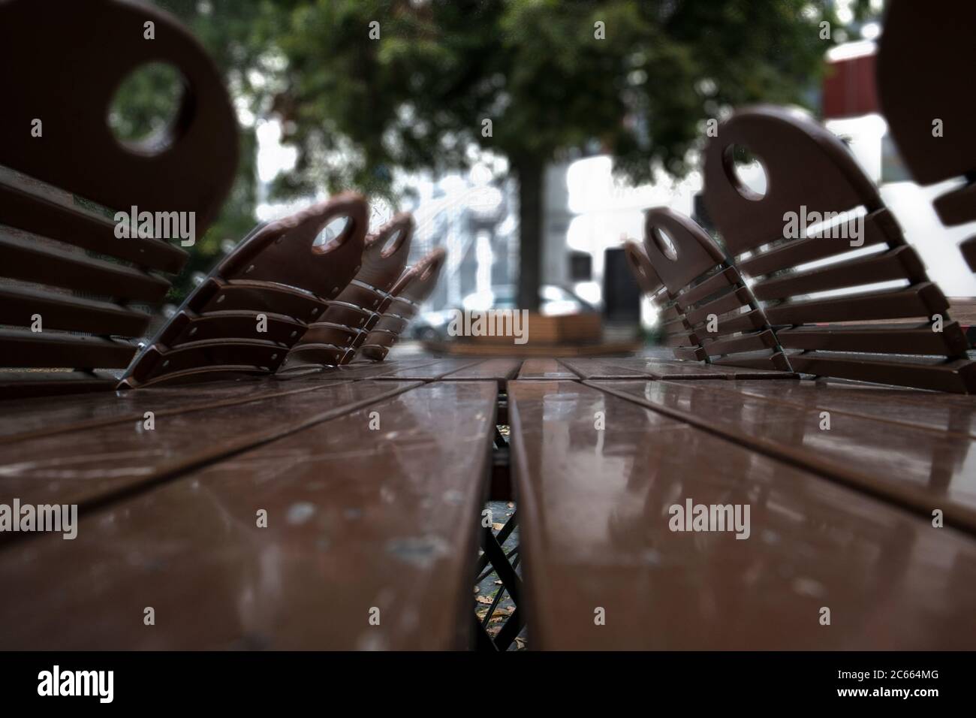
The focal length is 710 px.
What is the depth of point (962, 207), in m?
1.030
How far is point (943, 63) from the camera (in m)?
0.976
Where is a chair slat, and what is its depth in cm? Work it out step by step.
Position in the image: (864, 306)
Endpoints: (766, 315), (947, 302)
Size in the image = √((947 − 766)² + (315 − 302)²) = 181 px
Real size ≈ 32.3 cm
Distance = focal length × real size / size in the image = 710 × 32.3 / 181 = 126.7 cm
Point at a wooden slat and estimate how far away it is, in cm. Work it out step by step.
Position in the image: (878, 339)
Endpoints: (776, 335), (967, 343)
Size in the image = √((967 − 776)² + (343 − 335)²) = 191 px
Real size ≈ 34.3 cm
Distance = focal length × real size / size in the image = 710 × 34.3 / 191 = 127.5 cm
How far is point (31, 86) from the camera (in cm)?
92.5
